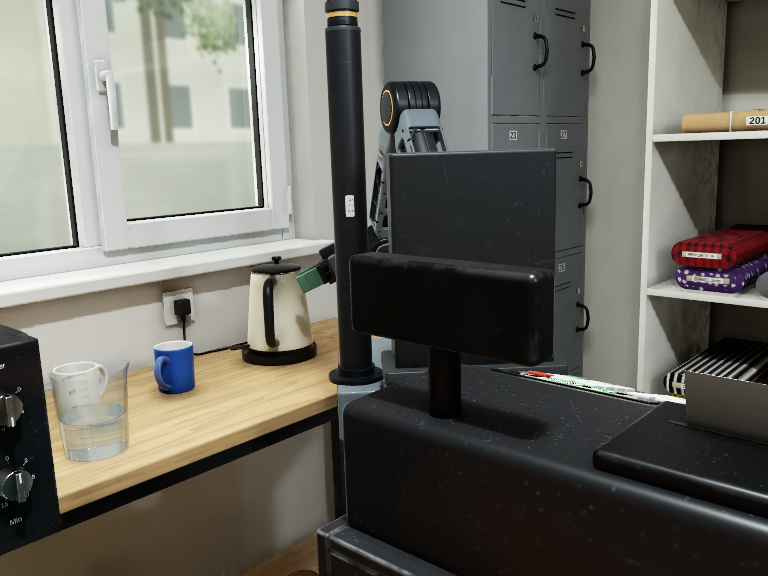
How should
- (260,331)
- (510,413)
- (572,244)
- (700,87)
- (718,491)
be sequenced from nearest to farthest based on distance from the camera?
1. (718,491)
2. (510,413)
3. (260,331)
4. (700,87)
5. (572,244)

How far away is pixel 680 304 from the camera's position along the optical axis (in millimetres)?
2125

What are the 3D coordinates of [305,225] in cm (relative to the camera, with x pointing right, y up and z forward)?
(-23.1, 18.4, 212.9)

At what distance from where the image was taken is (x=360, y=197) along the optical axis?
1.086m

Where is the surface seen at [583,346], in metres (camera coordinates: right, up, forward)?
(0.737, -0.216, 2.674)

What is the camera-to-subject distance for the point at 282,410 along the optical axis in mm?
1387

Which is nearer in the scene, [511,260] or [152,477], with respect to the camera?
[511,260]

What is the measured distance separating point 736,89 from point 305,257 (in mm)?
1395

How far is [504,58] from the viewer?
2030mm

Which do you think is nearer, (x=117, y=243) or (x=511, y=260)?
(x=511, y=260)

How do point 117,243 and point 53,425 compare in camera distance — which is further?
point 117,243

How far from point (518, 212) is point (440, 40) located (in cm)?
124.5

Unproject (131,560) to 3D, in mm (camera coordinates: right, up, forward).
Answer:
(-617, -666, 1769)

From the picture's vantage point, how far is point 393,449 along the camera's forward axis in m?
0.514

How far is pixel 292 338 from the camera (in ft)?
5.525

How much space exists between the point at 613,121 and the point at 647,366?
0.917m

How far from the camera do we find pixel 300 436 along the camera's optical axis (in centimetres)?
214.8

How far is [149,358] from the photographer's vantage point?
174.8cm

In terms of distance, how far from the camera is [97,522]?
1691mm

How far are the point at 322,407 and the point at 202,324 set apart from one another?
21.60 inches

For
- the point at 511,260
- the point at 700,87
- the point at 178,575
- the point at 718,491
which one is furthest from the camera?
the point at 700,87

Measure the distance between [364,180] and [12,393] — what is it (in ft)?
1.816

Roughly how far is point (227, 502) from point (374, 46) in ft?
4.593
